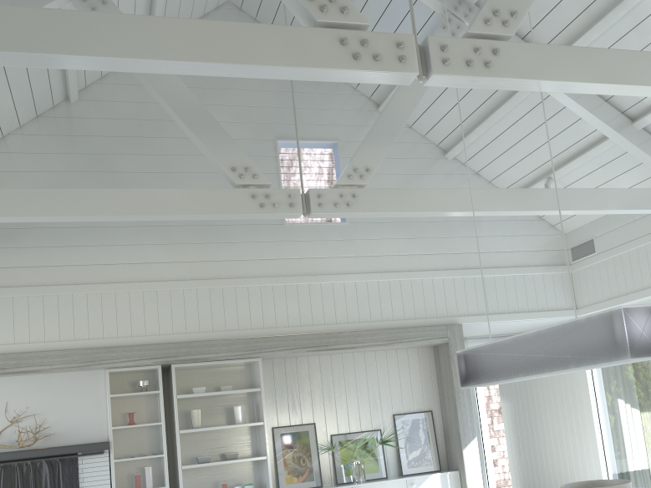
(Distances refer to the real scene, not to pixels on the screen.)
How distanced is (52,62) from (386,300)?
18.3ft

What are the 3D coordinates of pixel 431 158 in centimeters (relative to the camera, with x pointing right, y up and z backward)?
(128, 103, -897)

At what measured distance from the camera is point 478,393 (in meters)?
11.7

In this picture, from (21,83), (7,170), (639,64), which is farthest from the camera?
(7,170)

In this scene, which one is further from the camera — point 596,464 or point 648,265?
point 596,464

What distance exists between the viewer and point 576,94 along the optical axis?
690cm

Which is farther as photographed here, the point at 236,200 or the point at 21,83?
the point at 21,83

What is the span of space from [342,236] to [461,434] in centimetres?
260

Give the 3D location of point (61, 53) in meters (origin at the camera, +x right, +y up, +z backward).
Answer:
(-1.11, 0.79, -3.21)

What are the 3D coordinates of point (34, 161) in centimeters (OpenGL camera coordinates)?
(-294, 82, -766)

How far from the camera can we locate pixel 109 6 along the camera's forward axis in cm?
584

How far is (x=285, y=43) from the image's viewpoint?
353 cm

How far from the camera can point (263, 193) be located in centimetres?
579

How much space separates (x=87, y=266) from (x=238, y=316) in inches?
63.1

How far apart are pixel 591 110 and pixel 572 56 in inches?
124

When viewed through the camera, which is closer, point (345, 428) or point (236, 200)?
point (236, 200)

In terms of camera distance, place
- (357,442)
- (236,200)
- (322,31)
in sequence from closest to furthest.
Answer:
(322,31) → (236,200) → (357,442)

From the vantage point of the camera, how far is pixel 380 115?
20.5 feet

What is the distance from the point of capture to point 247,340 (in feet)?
25.2

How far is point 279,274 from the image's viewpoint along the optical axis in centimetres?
806

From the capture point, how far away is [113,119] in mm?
8004

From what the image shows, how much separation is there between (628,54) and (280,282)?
4.70 meters

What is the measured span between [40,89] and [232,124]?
2000mm
